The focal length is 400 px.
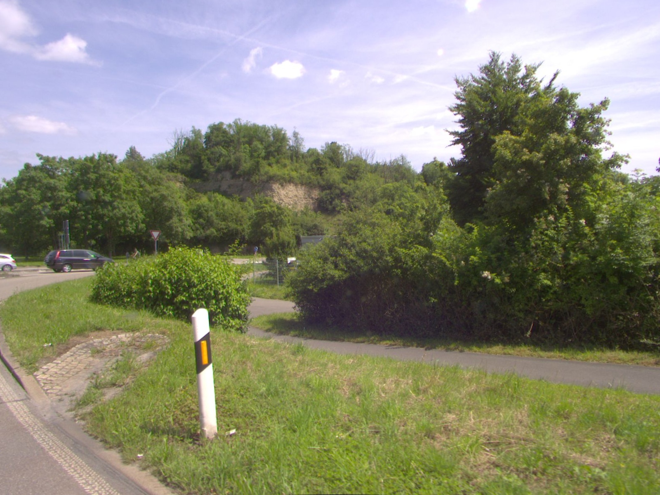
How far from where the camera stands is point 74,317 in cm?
776

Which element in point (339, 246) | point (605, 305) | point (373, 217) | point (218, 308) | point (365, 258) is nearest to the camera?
point (218, 308)

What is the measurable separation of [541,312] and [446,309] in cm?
266

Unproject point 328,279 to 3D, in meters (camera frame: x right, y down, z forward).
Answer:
(-0.04, 1.16, 15.28)

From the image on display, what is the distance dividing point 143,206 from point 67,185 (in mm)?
8836

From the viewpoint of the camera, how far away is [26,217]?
4596cm

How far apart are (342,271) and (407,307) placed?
8.78 feet

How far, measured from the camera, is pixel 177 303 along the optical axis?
28.7 feet

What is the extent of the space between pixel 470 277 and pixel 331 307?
571 centimetres

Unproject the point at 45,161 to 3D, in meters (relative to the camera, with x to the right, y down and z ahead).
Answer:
(-33.77, -9.81, 48.83)

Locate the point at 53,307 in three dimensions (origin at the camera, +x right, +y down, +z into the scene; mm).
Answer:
(-6303, 1315, 9296)

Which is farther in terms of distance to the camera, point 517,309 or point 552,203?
point 552,203

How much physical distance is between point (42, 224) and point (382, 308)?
50.6 meters

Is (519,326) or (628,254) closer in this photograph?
(628,254)

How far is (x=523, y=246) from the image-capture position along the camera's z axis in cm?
1132

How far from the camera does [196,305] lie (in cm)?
869

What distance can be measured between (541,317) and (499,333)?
151 centimetres

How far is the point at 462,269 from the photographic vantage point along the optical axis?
38.1 feet

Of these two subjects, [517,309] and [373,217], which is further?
[373,217]

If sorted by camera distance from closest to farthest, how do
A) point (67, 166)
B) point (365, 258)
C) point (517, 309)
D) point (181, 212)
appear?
point (517, 309) → point (365, 258) → point (67, 166) → point (181, 212)

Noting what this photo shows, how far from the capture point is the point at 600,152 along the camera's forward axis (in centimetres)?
1190

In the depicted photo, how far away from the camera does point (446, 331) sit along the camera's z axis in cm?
1204

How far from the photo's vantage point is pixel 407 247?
13259 millimetres
